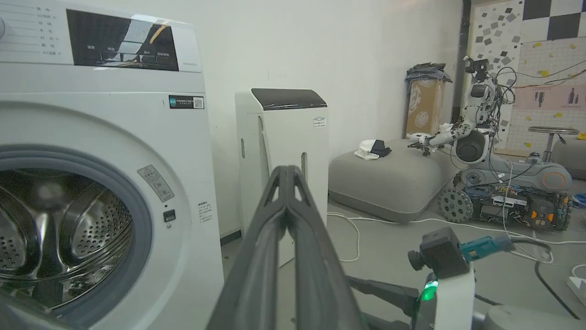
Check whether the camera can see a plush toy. No
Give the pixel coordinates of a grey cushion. 389,178
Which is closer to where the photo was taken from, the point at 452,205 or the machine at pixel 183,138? The machine at pixel 183,138
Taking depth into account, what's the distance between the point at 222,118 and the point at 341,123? 0.9 m
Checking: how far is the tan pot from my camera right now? Not visible
